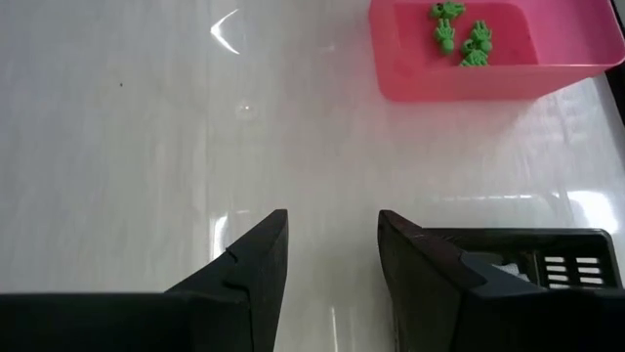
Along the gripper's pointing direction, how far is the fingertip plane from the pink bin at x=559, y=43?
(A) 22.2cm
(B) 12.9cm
A
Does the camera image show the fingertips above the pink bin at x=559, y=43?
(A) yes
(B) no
B
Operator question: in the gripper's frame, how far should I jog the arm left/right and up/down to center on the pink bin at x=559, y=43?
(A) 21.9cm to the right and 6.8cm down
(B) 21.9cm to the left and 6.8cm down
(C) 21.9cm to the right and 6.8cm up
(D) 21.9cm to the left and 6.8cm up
C
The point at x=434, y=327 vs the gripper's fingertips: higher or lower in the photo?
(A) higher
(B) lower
B
